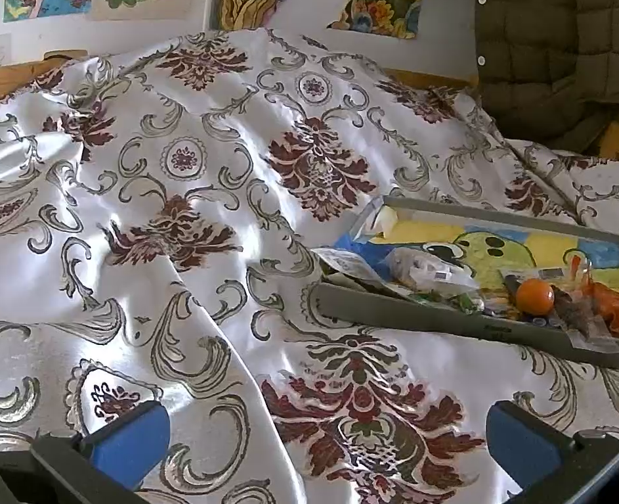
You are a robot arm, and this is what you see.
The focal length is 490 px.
Q1. Now determine: point (x=216, y=56) or point (x=8, y=350), which is farther from the camera?
A1. point (x=216, y=56)

Q2. Now determine: point (x=495, y=133) or point (x=42, y=480), which is farther from the camera?
A2. point (x=495, y=133)

Q3. Now determine: point (x=318, y=315) or point (x=306, y=176), which is farther from the camera?
A3. point (x=306, y=176)

